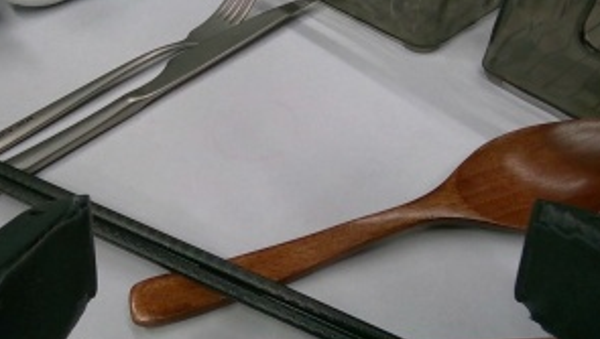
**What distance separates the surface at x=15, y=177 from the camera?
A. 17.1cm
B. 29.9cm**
A. 17.1cm

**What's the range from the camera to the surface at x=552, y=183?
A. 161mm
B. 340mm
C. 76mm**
A. 161mm

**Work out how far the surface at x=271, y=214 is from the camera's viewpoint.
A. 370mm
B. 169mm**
B. 169mm

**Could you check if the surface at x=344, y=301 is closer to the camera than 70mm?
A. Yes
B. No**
B. No

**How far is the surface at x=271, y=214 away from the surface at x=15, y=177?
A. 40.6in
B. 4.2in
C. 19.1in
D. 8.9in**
B. 4.2in

